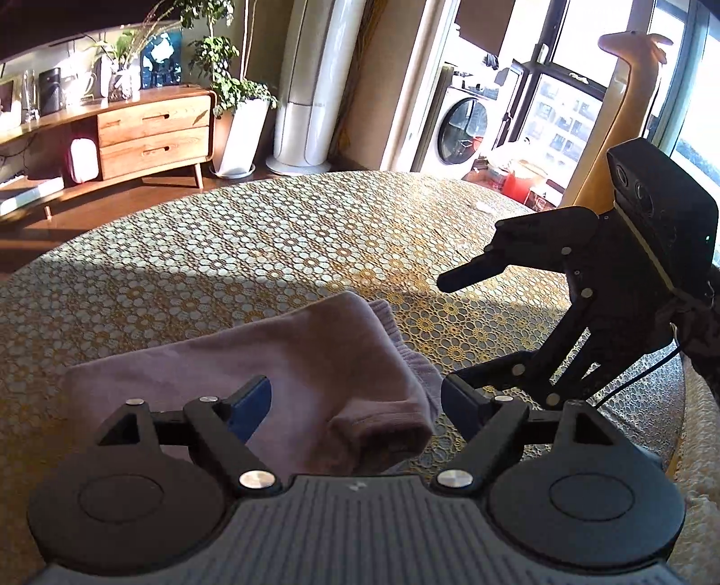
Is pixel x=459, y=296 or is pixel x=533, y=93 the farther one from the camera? It would be pixel x=533, y=93.
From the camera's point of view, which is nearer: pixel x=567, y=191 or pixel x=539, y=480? Looks like pixel x=539, y=480.
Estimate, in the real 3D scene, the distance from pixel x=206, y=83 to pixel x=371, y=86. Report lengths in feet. My estimate is 2.7 feet.
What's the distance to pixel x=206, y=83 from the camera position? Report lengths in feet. 3.9 feet or so.
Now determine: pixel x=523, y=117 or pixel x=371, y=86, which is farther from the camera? It's pixel x=523, y=117.
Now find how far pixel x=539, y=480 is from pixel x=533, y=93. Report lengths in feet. ~10.0 feet
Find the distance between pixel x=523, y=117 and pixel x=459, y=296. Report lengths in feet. Somewhere around 8.9 feet.
